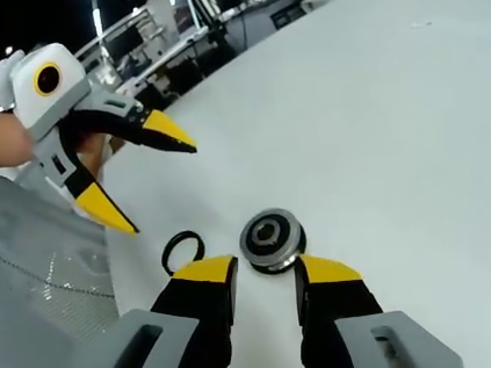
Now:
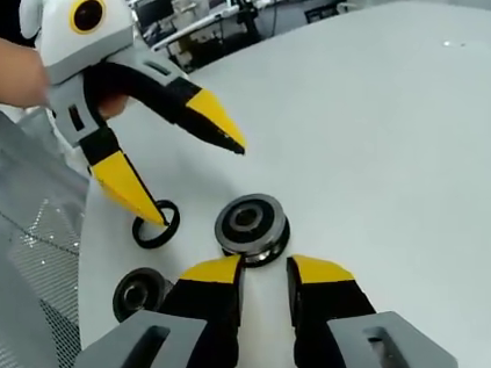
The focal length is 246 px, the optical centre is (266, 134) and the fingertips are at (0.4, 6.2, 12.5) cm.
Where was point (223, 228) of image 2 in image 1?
[247, 244]
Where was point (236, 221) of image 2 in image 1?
[257, 236]
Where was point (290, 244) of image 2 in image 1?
[307, 249]
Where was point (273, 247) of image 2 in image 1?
[292, 255]
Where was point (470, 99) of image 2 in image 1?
[445, 77]
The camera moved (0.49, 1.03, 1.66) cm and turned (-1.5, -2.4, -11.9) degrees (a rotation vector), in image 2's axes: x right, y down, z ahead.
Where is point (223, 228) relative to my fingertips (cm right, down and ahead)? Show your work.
Match in image 1: (247, 244)
Lens distortion: small
With the camera's turn undone = (247, 244) rotated by (1.5, 2.4, 11.9) degrees = (236, 231)
Parallax in x = 236 - 223 = 13 px
Pixels from centre = 236 - 266 = -30 px
Depth = (focal length * move right - pixels from centre * move ahead) / parallax = (246 * 0.49 - (-30) * 1.66) / 13 = (120.54 - (-49.8)) / 13 = 170.34 / 13 = 13.1 cm
Right of the camera ≈ -2.5 cm
Down from the camera ≈ 5.3 cm
Offset = (right, down, depth) - fingertips = (-2.5, 5.3, 13.1) - (0.4, 6.2, 12.5) = (-2.9, -0.9, 0.6) cm
Would closing now pinch that exact spot? maybe
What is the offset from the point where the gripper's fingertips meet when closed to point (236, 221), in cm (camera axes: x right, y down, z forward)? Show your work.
Match in image 1: (257, 236)
Lens distortion: small
With the camera's turn undone = (257, 236) rotated by (1.5, 2.4, 11.9) degrees = (247, 225)
Parallax in x = 247 - 236 = 11 px
Pixels from centre = 247 - 266 = -19 px
Depth = (focal length * move right - pixels from centre * move ahead) / parallax = (246 * 0.49 - (-19) * 1.66) / 11 = (120.54 - (-31.54)) / 11 = 152.08 / 11 = 13.8 cm
Right of the camera ≈ -1.8 cm
Down from the camera ≈ 5.1 cm
Offset = (right, down, depth) - fingertips = (-1.8, 5.1, 13.8) - (0.4, 6.2, 12.5) = (-2.2, -1.1, 1.3) cm
Would closing now pinch that exact spot? maybe
